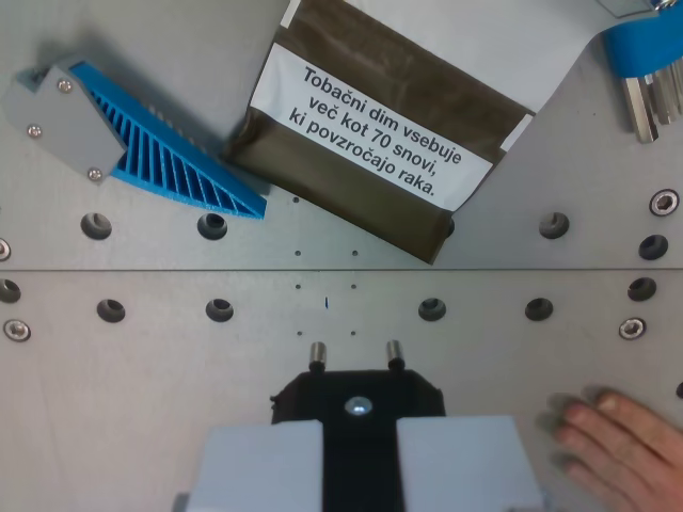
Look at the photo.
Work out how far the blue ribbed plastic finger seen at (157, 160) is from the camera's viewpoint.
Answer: Approx. 35.1cm.
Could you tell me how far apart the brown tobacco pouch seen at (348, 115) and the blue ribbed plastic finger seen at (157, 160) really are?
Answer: Approx. 10.6cm.
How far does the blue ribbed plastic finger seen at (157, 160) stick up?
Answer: Approx. 3.4cm.
